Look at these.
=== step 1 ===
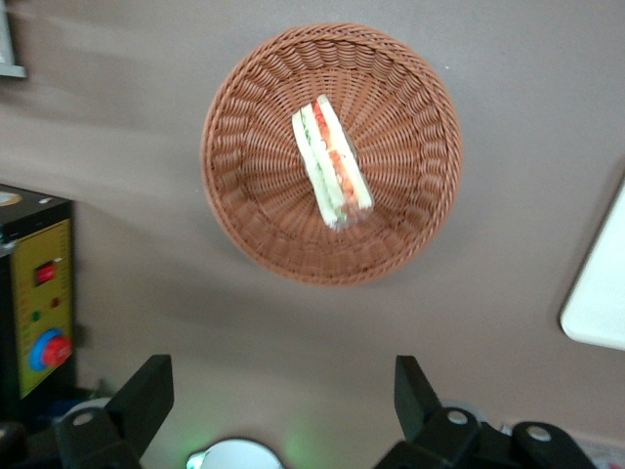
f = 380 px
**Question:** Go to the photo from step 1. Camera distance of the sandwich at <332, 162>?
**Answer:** 15.1 inches

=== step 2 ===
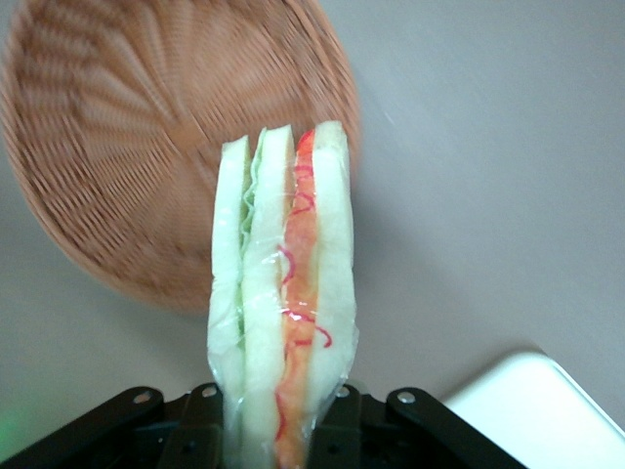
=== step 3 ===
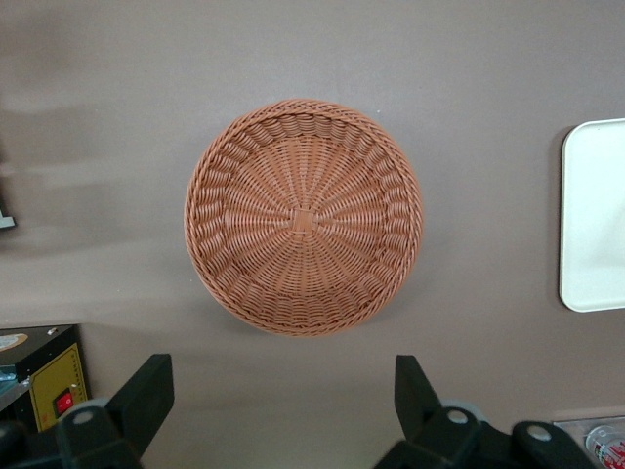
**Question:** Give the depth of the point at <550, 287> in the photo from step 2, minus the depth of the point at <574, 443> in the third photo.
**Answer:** 9.8 inches

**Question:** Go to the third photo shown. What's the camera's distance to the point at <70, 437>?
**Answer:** 3.8 inches

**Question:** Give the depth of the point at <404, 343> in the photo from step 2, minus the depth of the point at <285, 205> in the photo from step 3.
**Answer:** -5.1 inches

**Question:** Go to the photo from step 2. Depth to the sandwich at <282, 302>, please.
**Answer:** 4.4 inches

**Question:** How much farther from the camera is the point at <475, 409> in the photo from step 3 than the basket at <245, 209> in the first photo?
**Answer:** 3.7 inches

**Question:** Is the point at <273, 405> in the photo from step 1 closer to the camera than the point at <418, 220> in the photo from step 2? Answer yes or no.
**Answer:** no

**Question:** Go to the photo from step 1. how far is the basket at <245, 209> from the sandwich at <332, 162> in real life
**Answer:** 5.9 inches

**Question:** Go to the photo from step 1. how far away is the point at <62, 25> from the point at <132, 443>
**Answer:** 20.4 inches

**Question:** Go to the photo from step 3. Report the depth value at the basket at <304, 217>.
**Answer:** 19.9 inches

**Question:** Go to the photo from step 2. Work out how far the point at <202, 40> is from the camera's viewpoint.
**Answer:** 12.3 inches

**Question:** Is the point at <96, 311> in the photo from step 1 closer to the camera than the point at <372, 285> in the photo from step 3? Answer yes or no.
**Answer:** no

